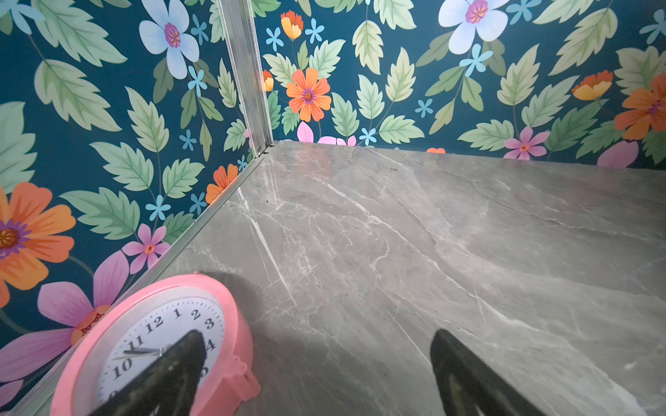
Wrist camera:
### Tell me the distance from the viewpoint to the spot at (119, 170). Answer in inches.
10.6 inches

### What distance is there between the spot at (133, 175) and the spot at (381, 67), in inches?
15.2 inches

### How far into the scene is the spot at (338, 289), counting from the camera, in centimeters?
21.9 centimeters

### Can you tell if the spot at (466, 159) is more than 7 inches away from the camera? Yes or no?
yes

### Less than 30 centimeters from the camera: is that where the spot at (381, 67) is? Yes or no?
no

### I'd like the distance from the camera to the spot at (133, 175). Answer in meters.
0.285 meters

